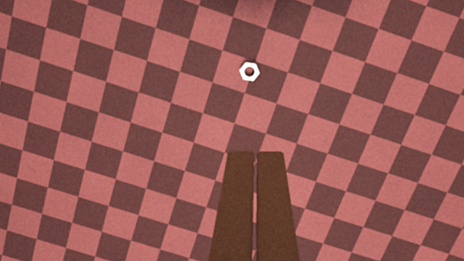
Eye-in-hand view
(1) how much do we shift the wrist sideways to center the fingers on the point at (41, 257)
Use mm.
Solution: left: 190 millimeters
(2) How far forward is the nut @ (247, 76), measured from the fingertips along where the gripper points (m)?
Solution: 0.166 meters
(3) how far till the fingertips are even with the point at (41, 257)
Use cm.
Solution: 17.3 centimeters
